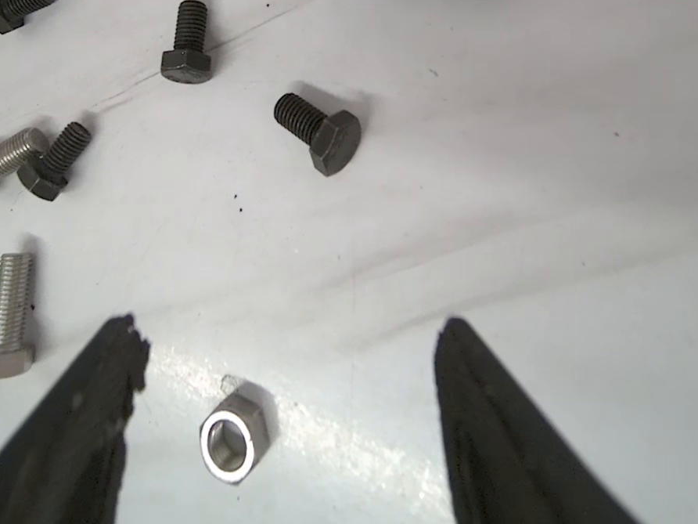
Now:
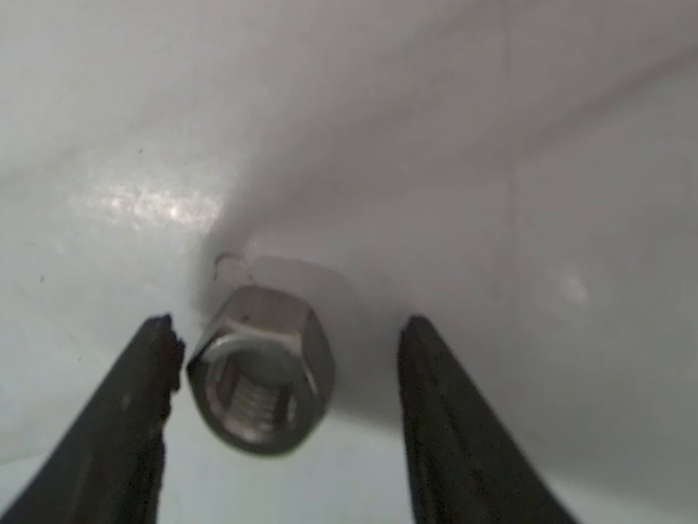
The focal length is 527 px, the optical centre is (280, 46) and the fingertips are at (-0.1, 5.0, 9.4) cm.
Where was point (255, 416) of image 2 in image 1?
[222, 463]
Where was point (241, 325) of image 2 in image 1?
[225, 408]
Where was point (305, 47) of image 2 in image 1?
[275, 280]
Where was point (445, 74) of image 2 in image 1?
[329, 305]
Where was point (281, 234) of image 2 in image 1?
[253, 370]
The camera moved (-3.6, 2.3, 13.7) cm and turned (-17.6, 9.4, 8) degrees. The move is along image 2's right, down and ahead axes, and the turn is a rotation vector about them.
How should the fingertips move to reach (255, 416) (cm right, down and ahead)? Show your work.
Same point in image 1: (222, 463)
Lens distortion: small, but non-square pixels can throw off triangulation
Depth by eye ≈ 9.6 cm
Right of the camera ≈ -0.5 cm
Down from the camera ≈ 6.3 cm
From the fingertips = (right, down, depth) − fingertips = (-0.5, 6.3, 9.6) − (-0.1, 5.0, 9.4) = (-0.4, 1.3, 0.2) cm
Between the fingers? maybe
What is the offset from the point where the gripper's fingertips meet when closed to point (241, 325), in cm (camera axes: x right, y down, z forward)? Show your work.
Same point in image 1: (225, 408)
Lens distortion: small, but non-square pixels can throw off triangulation
Depth by eye ≈ 9.2 cm
Right of the camera ≈ -0.7 cm
Down from the camera ≈ 4.6 cm
From the fingertips = (right, down, depth) − fingertips = (-0.7, 4.6, 9.2) − (-0.1, 5.0, 9.4) = (-0.6, -0.4, -0.2) cm
Between the fingers? yes
